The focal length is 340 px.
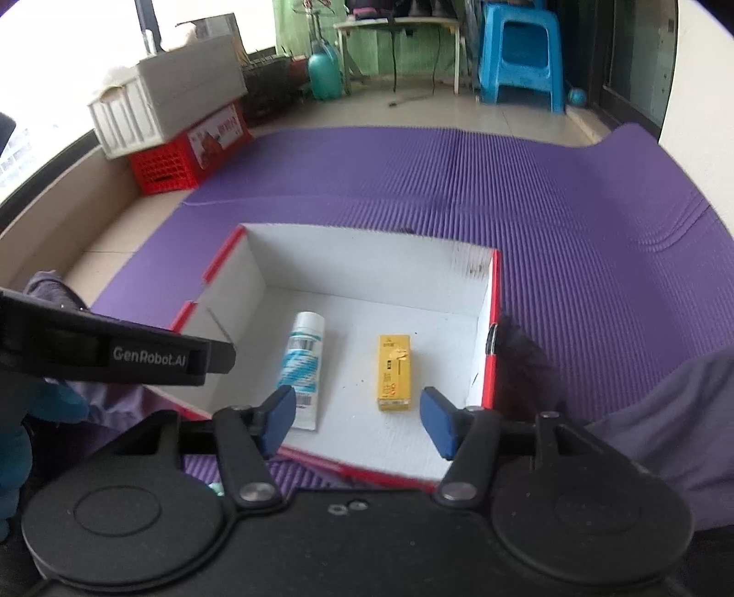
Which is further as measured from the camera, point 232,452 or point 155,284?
point 155,284

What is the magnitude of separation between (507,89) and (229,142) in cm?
110.2

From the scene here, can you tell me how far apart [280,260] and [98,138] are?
0.816 meters

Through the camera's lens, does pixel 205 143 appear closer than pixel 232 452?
No

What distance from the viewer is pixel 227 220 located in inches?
24.33

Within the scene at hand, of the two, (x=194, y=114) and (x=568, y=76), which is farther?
(x=568, y=76)

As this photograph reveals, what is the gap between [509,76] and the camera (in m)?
0.961

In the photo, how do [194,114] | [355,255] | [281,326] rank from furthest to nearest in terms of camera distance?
[194,114] > [281,326] > [355,255]

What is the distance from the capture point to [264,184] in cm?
70.2

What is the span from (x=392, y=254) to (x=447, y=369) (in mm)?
132

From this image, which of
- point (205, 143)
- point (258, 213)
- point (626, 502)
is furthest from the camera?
point (205, 143)

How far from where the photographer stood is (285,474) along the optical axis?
0.302 metres

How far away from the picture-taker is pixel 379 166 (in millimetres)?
692

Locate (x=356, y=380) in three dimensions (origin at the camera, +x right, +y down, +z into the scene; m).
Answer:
(-0.004, 0.069, 0.350)

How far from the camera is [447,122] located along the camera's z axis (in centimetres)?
90.1

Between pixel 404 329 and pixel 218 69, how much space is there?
914 mm

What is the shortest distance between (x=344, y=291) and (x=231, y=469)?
13.92 inches

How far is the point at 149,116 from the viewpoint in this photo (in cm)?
59.1

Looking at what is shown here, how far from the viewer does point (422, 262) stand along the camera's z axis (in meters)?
0.338

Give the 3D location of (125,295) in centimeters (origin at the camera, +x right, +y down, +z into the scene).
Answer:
(-42.5, -3.3, 51.1)

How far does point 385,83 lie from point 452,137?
2.694ft

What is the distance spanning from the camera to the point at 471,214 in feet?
1.794

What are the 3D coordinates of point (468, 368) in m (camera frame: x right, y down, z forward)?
(0.113, 0.057, 0.343)
